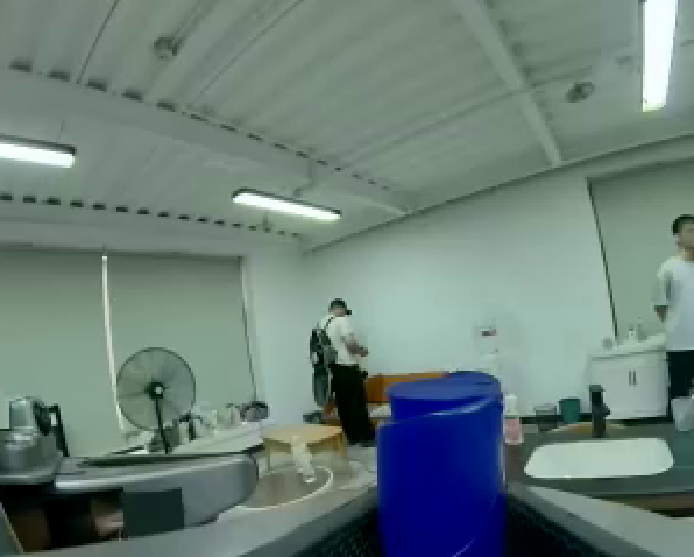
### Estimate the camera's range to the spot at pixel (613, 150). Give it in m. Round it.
2.62

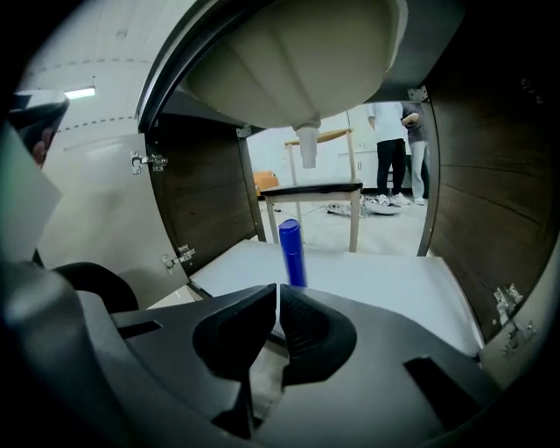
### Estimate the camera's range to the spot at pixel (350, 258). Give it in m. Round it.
0.34

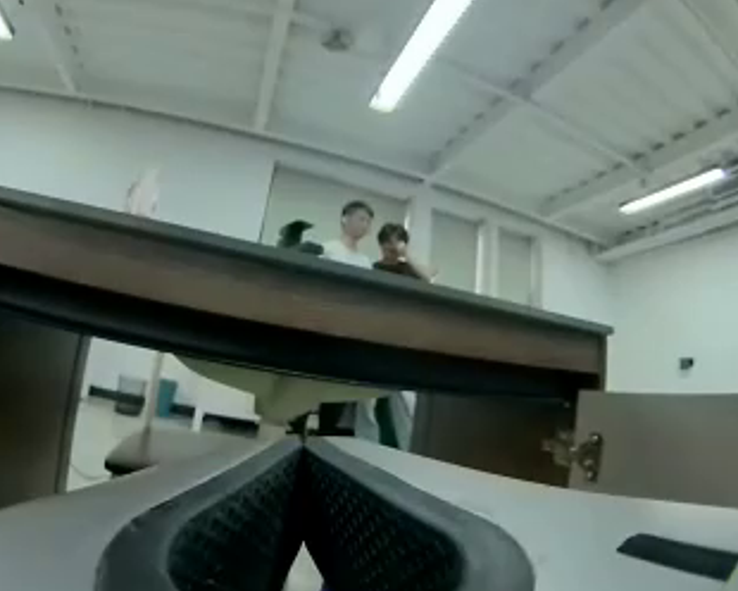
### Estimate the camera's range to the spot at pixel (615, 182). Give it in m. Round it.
3.41

